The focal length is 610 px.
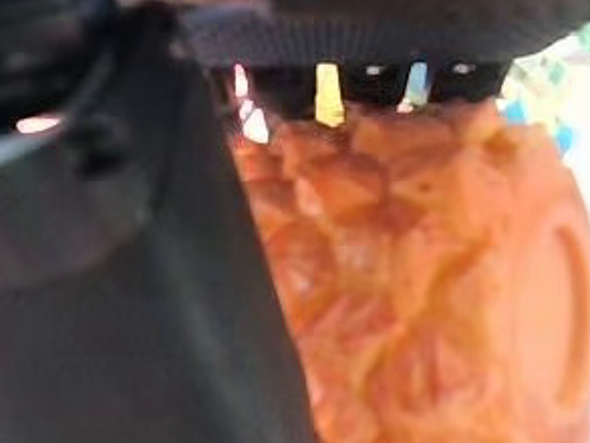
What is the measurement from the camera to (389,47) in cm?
7.4

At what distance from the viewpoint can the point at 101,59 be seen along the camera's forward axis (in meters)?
0.054

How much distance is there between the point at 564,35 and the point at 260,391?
0.056 m

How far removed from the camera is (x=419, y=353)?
104 mm

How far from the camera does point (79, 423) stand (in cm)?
6.5

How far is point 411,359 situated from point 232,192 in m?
0.053

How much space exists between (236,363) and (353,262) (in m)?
0.044

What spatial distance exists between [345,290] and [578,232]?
0.050 metres

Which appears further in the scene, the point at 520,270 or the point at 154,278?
the point at 520,270

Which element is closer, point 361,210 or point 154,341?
point 154,341

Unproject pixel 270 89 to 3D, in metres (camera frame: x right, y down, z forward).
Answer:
(-0.005, -0.027, 0.125)

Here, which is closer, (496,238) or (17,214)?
(17,214)

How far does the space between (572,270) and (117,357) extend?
92mm

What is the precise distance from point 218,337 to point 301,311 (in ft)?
0.147

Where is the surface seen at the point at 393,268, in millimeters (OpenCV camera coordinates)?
(17, 8, 106)

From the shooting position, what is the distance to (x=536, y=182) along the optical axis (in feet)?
0.372

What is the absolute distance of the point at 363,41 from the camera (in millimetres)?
70

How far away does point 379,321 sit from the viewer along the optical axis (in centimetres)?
10.6

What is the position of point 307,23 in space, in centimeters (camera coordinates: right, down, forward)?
(0.1, -2.1, 6.5)

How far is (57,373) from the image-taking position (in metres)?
0.061

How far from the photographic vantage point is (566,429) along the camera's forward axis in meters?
0.117
